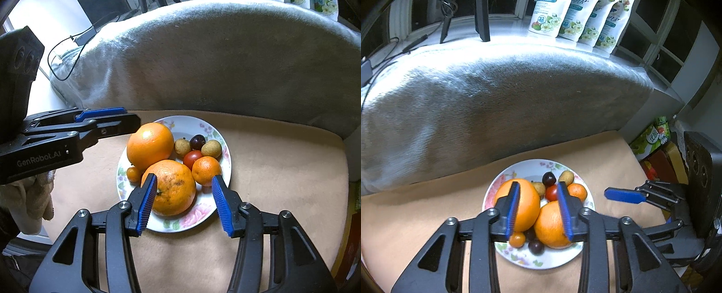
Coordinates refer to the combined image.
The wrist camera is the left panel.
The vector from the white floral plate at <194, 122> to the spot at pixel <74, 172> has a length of 33.8 centimeters.
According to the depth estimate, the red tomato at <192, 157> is 19.4 centimeters from the camera.
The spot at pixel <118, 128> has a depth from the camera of 11.4 centimeters.
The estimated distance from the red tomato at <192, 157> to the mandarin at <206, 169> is 3.9 centimeters.
